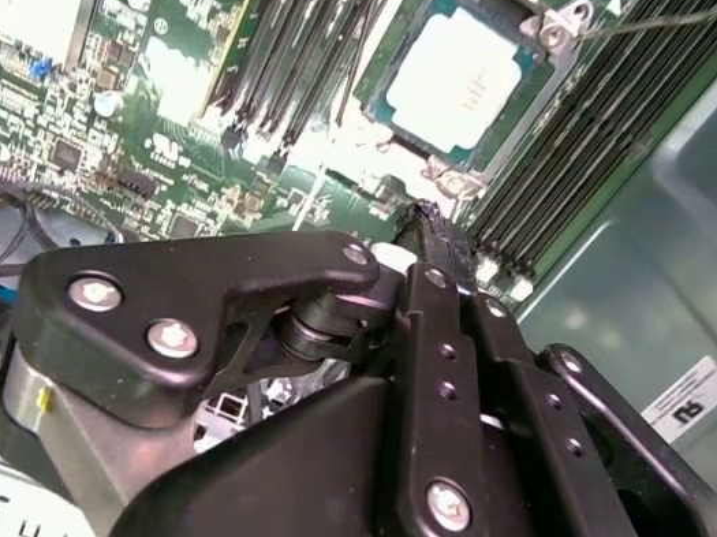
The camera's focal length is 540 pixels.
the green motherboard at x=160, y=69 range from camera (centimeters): 22.4
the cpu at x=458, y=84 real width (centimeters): 4.3
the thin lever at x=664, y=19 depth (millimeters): 209
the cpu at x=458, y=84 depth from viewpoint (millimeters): 217
